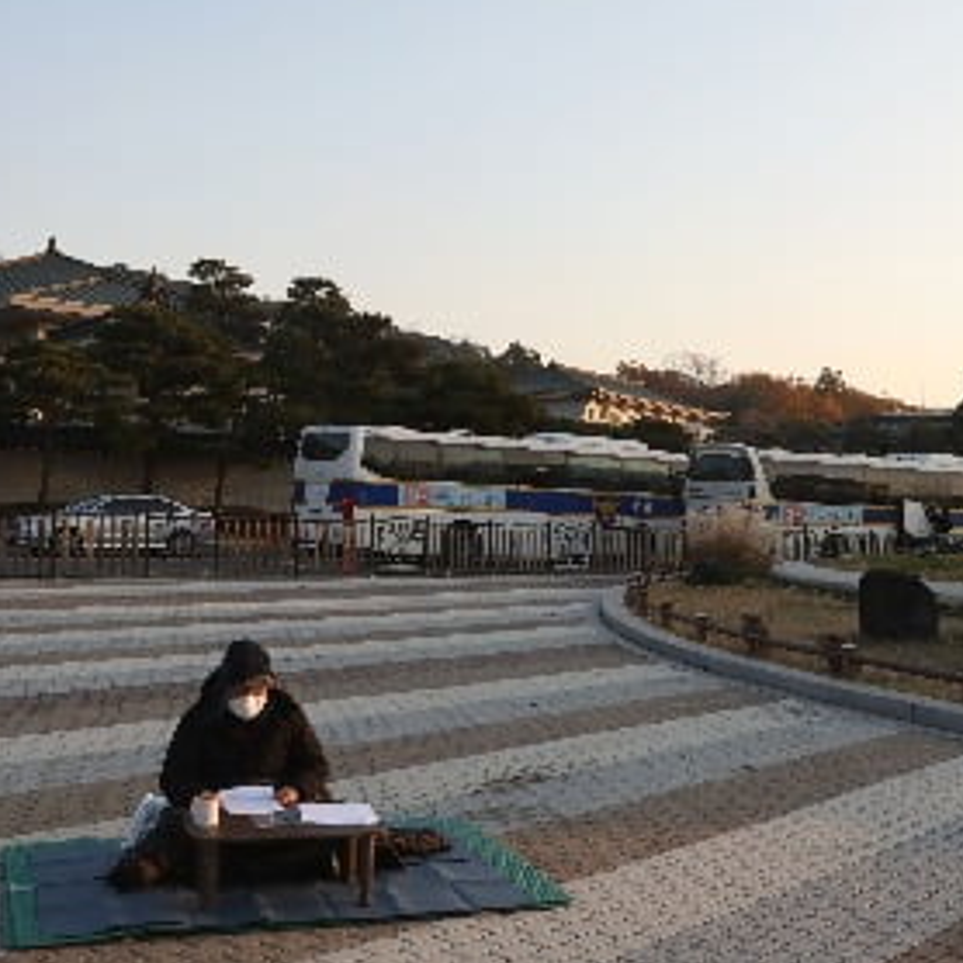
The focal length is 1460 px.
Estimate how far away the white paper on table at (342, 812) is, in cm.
604.7
